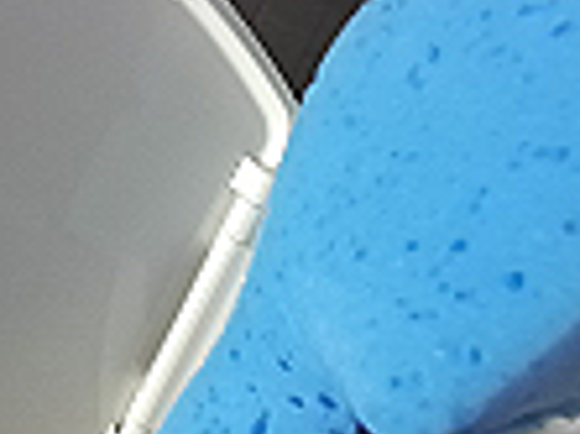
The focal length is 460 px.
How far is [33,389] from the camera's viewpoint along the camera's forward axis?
0.256 meters

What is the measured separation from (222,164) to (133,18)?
79 mm

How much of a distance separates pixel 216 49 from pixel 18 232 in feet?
0.422

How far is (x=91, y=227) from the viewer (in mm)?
236

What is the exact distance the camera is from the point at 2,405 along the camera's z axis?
25.2cm

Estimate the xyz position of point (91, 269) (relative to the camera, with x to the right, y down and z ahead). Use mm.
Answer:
(-103, 27, 244)

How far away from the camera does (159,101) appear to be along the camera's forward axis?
0.224 meters

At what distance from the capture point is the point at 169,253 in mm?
255

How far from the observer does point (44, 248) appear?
0.758ft

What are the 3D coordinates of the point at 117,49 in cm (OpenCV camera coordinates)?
(-7.6, -7.4, 20.9)

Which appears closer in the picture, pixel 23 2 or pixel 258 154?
pixel 23 2

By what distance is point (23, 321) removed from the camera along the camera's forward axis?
24.0cm

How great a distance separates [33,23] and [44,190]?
7.3cm

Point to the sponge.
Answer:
(504,217)

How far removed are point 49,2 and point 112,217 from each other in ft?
0.322

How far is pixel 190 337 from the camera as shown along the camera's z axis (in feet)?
0.837

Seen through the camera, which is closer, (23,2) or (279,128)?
(23,2)
